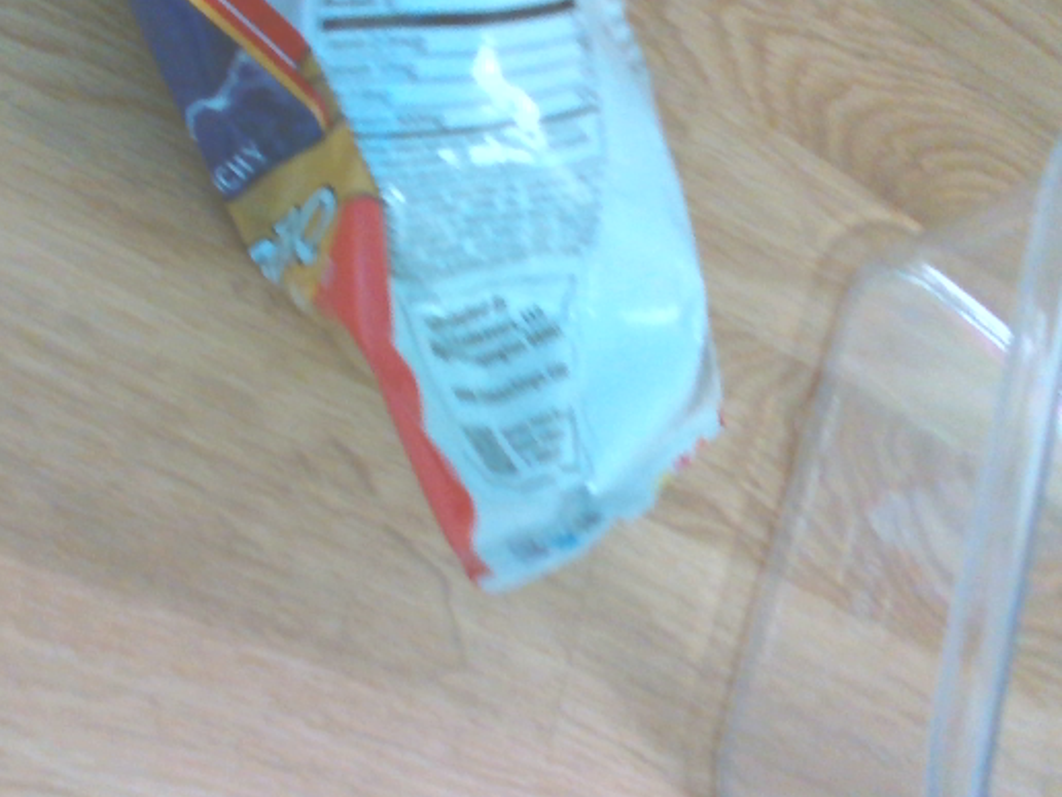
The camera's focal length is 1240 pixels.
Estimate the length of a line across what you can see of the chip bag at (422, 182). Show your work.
Real size ≈ 8.2 cm
Endpoints: (252, 259), (648, 81)
Size in the image = √((648 - 252)² + (259 - 81)²) = 434 px
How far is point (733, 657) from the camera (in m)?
0.29
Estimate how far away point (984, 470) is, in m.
0.33
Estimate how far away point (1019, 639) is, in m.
0.33
